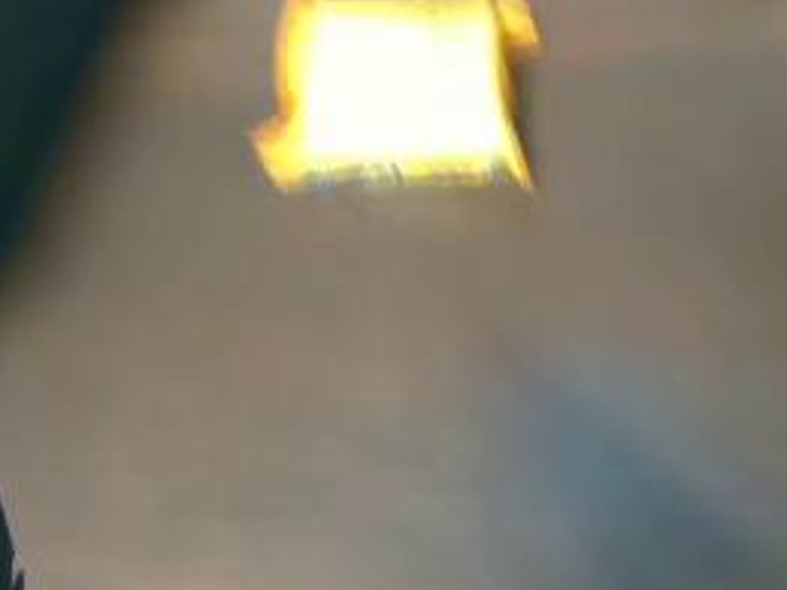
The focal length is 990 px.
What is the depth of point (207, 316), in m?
0.268
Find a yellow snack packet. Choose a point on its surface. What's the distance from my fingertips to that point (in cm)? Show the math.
Where the fingertips would meet: pixel (470, 555), depth ≈ 9.5 cm
Yellow snack packet: pixel (398, 83), depth ≈ 28.7 cm
Ahead = object depth - fingertip depth = 28.7 - 9.5 = 19.2 cm
Right of the fingertips ≈ -2.1 cm
Down from the fingertips ≈ -6.7 cm
Distance = √(ahead² + right² + down²) = √(19.2² + (-2.1)² + (-6.7)²) = 20.4 cm
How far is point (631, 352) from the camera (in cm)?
24.5
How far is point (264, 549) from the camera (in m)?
0.225
